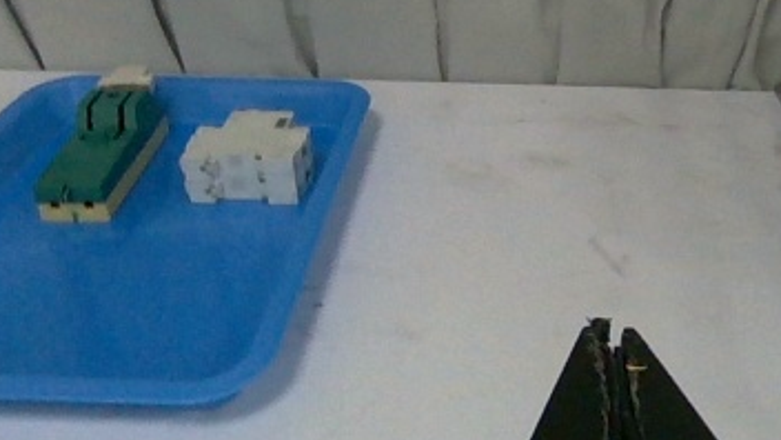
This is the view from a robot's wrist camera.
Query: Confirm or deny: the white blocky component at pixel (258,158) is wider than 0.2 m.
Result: No
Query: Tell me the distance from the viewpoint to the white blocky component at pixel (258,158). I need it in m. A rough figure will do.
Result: 0.58 m
